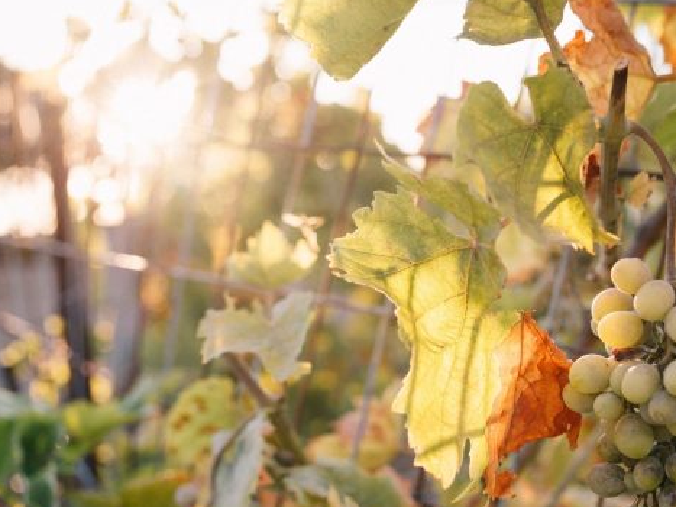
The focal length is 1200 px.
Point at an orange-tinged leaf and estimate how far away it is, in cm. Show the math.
Location: (527, 399)
Endpoints: (504, 494), (542, 329)
Size in the image = √((542 − 504)² + (494 − 329)²) = 169 px
Physical size ≈ 6.4 cm
Depth = focal length × physical size ÷ size in the image = 1200 × 6.4 ÷ 169 = 45.4 cm
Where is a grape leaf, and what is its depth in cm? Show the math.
Location: (434, 322)
Endpoints: (400, 189), (475, 475)
Size in the image = √((475 − 400)² + (475 − 189)²) = 296 px
Physical size ≈ 11.5 cm
Depth = focal length × physical size ÷ size in the image = 1200 × 11.5 ÷ 296 = 46.6 cm
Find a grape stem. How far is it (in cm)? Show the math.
Location: (670, 193)
Endpoints: (637, 122), (675, 274)
Size in the image = √((675 − 637)² + (274 − 122)²) = 157 px
Physical size ≈ 5.9 cm
Depth = focal length × physical size ÷ size in the image = 1200 × 5.9 ÷ 157 = 45.1 cm
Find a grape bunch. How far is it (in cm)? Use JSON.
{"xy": [673, 397], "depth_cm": 41.8}
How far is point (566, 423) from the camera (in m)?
0.459
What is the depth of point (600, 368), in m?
0.440
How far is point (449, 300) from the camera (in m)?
0.469
